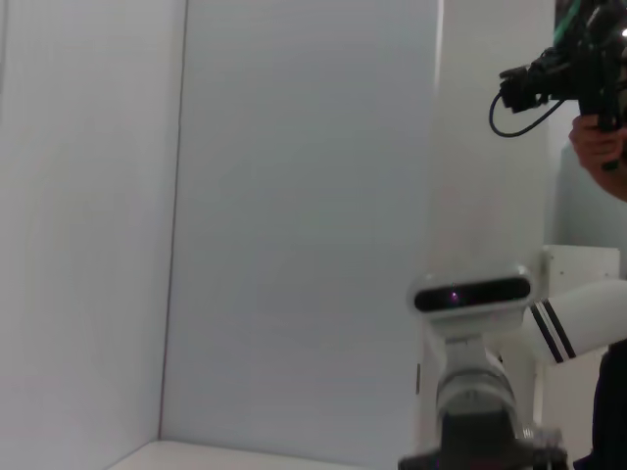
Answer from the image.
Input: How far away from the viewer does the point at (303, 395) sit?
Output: 34.4 in.
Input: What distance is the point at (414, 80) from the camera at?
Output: 34.0 in.
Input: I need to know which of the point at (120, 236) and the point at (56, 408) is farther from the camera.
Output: The point at (120, 236).
